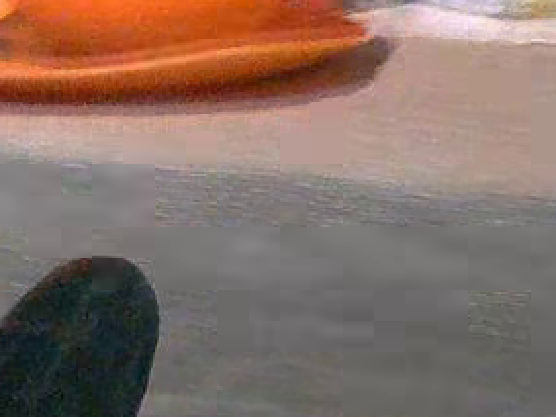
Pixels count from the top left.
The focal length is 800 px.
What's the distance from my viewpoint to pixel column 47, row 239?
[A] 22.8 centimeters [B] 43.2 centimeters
[A]
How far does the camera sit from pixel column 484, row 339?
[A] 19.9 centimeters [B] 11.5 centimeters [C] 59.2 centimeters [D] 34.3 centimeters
[A]
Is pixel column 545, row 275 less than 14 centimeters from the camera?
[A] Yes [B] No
[B]
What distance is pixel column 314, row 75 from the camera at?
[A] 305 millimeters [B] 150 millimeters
[A]
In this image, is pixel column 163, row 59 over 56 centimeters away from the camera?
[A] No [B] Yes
[A]
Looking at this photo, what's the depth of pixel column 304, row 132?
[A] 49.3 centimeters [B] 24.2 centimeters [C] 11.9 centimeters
[B]
